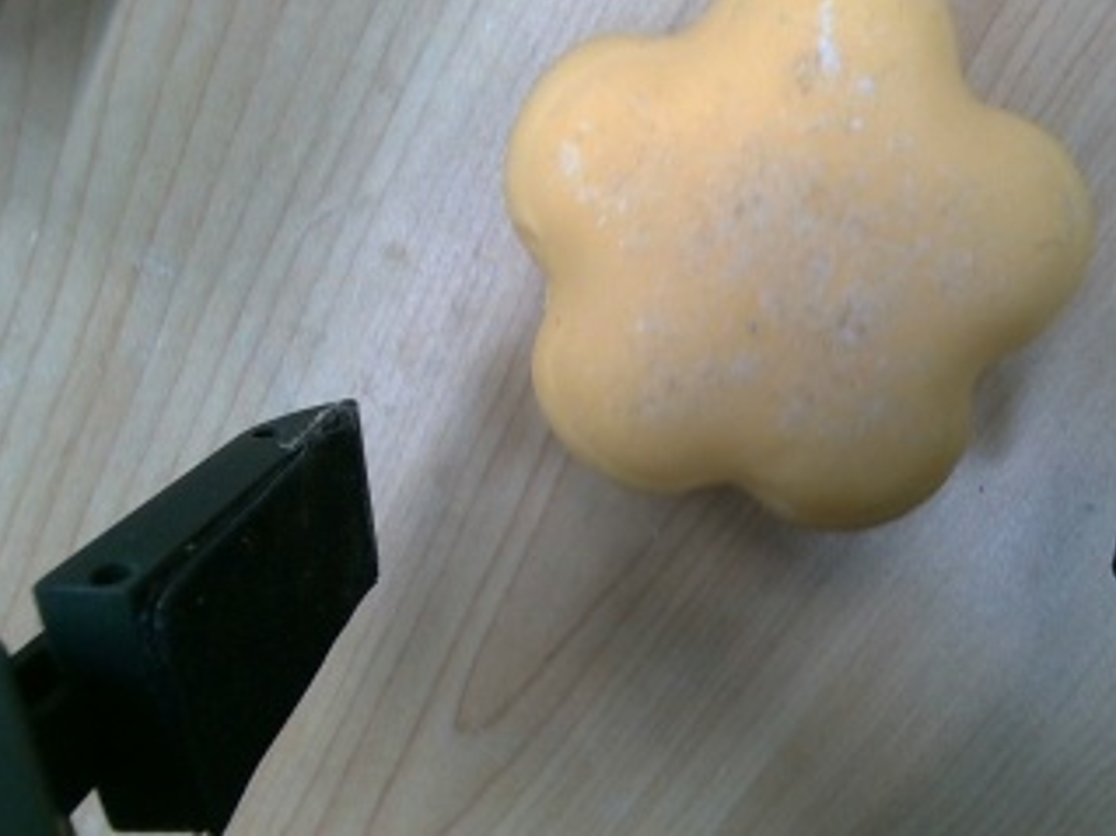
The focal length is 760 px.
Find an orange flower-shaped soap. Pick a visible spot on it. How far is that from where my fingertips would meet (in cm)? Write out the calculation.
Where the fingertips would meet: at (729, 467), depth: about 11.4 cm
Orange flower-shaped soap: at (806, 229), depth: about 7.3 cm
Ahead = object depth - fingertip depth = 7.3 - 11.4 = -4.1 cm
Right of the fingertips: about 0.4 cm
Down from the fingertips: about -2.5 cm
Distance = sqrt(ahead^2 + right^2 + down^2) = sqrt((-4.1)^2 + 0.4^2 + (-2.5)^2) = 4.8 cm
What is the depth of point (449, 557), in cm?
12.2
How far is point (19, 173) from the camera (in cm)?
11.2
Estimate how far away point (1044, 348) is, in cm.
10.9
